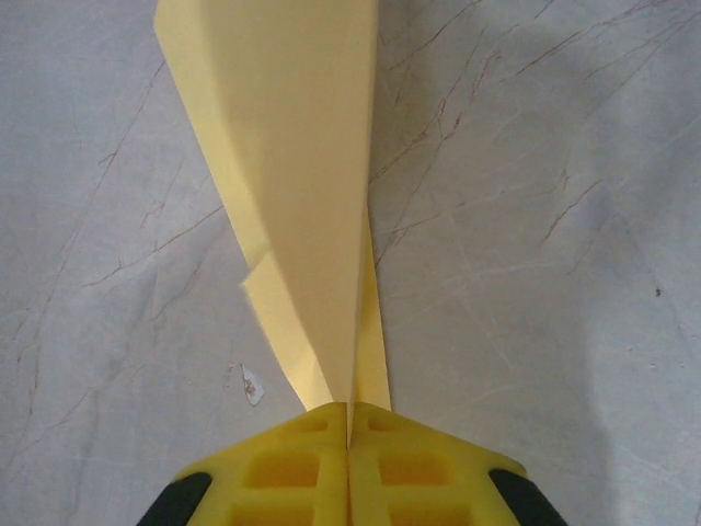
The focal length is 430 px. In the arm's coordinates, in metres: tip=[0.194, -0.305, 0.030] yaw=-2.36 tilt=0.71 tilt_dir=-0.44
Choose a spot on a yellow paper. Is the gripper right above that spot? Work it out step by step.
Yellow paper: at (274, 73)
Spot straight below the gripper: (364, 417)
Gap right in the picture ~ -0.025 m
Gap up in the picture ~ 0.098 m
Picture right, in the arm's axes = (cos(yaw), sin(yaw)) = (cos(-2.36), sin(-2.36)) = (-0.710, -0.704)
Picture up, in the arm's axes = (-sin(yaw), cos(yaw)) = (0.704, -0.710)
Move = gap right * picture right + gap up * picture up = -0.025 * (-0.710, -0.704) + 0.098 * (0.704, -0.710) = (0.087, -0.052) m
Target = tip + move = (0.194, -0.305) + (0.087, -0.052) = (0.281, -0.357) m
Distance to move = sqrt(0.087**2 + (-0.052)**2) = 0.101 m
Lined up (within 0.02 m)? 0.101 >= 0.02, so no
